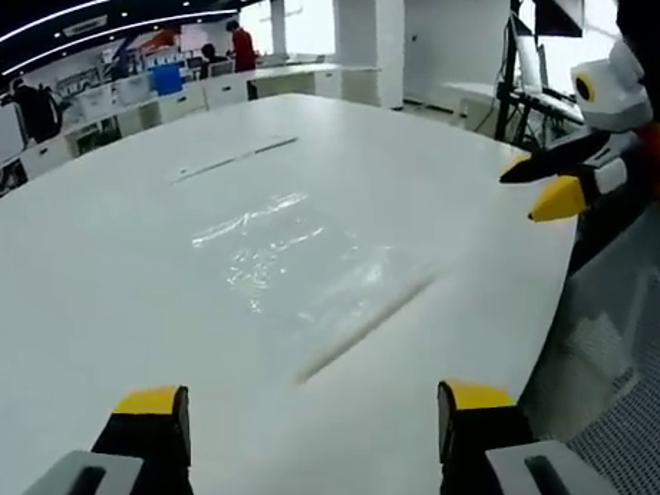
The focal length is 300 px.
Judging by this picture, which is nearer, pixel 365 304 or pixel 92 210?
pixel 365 304

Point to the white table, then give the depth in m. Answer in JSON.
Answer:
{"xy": [59, 290], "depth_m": 0.262}

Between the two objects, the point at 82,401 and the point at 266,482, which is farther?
the point at 82,401

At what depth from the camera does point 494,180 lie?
1.658ft

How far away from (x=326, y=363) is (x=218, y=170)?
432mm

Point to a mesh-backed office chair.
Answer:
(646,376)

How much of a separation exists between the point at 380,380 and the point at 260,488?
116 mm

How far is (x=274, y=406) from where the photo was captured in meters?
0.191

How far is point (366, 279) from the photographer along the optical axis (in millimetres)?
297

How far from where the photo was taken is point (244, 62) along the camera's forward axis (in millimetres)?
3551

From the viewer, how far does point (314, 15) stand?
15.067ft

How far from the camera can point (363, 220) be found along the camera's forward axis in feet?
1.256

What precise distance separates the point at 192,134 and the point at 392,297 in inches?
29.51

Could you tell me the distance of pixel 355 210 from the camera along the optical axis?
403 millimetres

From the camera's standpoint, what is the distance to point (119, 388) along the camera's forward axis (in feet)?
0.603

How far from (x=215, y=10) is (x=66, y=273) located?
7727mm

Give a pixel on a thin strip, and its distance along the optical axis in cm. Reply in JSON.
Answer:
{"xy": [228, 161], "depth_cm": 55.9}

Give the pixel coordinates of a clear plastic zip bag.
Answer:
[310, 261]

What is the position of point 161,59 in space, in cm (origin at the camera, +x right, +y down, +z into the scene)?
(-337.6, -388.3, 461.7)

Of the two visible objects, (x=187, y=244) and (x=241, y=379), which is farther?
(x=187, y=244)

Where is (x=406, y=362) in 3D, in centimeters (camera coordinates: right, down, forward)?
(6.1, 8.9, 22.1)
